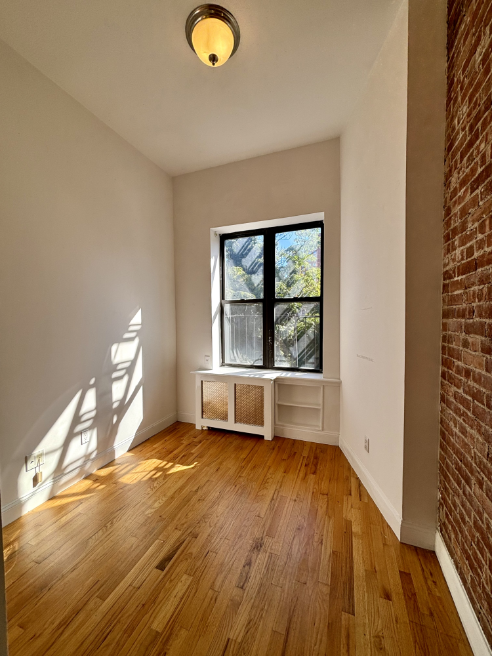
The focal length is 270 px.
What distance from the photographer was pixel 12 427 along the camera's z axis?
1.75m

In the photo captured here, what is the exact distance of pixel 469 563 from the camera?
1164mm

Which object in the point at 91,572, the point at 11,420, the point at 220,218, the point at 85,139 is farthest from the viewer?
the point at 220,218

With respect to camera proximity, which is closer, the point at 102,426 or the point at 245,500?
the point at 245,500

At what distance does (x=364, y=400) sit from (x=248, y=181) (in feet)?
8.19

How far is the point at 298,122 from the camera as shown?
2.40m

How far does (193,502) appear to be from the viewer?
1.92m

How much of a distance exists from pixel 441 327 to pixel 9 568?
8.58 ft

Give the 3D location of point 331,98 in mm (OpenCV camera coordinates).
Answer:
(671, -1796, 2139)

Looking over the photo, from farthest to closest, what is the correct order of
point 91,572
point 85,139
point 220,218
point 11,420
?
point 220,218, point 85,139, point 11,420, point 91,572

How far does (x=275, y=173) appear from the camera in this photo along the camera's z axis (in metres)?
2.87

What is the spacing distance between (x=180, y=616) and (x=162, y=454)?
1.49 metres

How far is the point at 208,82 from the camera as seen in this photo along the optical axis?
6.47 ft

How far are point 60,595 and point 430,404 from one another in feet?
6.86

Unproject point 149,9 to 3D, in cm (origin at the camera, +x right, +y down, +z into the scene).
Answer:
(-54, -177, 152)

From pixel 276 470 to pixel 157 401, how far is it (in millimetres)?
1529

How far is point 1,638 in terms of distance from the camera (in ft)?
2.08

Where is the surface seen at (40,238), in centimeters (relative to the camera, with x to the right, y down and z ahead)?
(-143, -62, 190)

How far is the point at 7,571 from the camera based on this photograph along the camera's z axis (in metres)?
1.39

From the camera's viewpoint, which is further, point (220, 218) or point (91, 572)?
point (220, 218)

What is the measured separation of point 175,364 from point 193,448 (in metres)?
1.08

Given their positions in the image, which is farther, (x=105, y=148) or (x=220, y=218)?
(x=220, y=218)

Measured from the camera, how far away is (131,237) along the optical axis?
270cm
